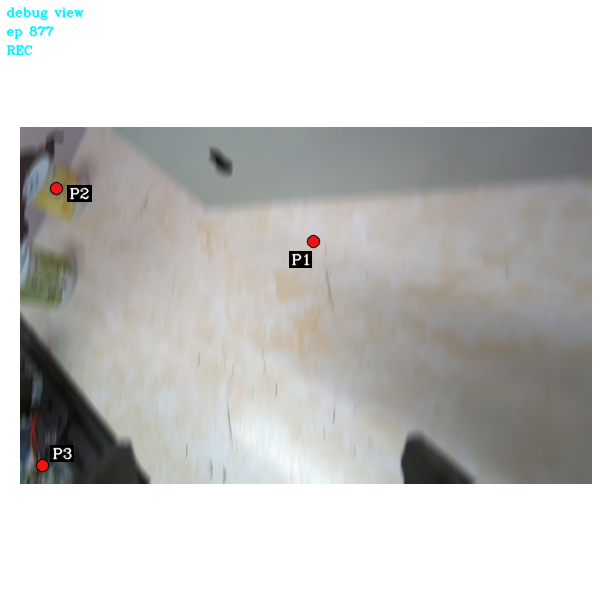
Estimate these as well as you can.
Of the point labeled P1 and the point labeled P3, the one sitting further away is the point labeled P3.
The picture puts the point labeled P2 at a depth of 37.7 centimetres.
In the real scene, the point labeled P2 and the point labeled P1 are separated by 43.0 centimetres, point to point.
